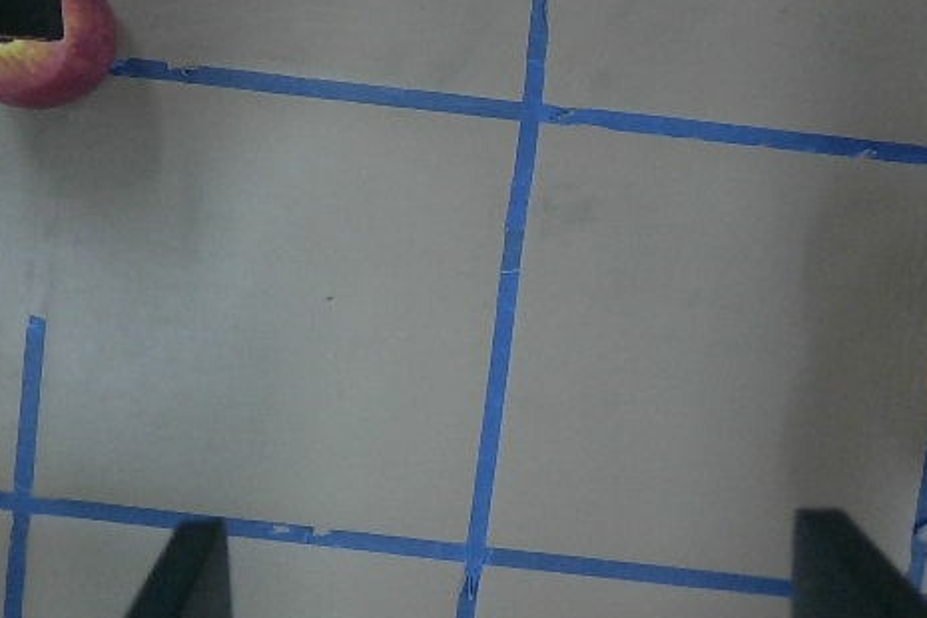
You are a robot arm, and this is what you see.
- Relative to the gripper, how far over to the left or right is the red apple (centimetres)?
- Roughly 20.0 centimeters left.
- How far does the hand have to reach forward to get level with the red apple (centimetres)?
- Estimated 27.0 centimeters.
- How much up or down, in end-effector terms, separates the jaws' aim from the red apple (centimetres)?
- Roughly 8.7 centimeters up.
